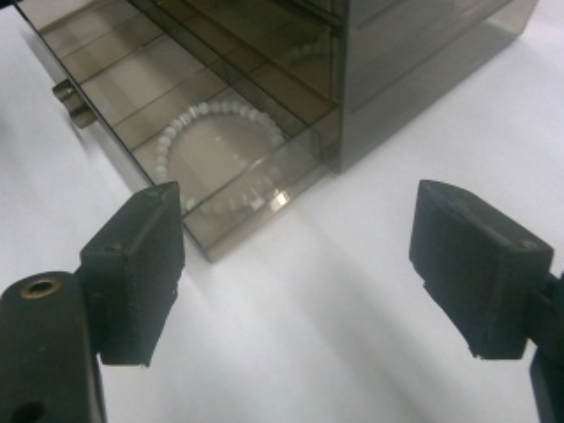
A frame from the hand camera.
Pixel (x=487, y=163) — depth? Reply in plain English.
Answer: 16.9 centimetres or so.
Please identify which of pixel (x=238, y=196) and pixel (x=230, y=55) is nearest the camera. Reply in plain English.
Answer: Pixel (x=238, y=196), I think.
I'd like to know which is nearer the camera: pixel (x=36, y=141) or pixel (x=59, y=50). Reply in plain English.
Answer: Pixel (x=36, y=141).
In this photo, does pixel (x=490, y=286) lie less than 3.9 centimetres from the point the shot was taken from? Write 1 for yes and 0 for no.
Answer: 0
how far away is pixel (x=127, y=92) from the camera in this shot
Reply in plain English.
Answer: Approximately 21.7 centimetres.
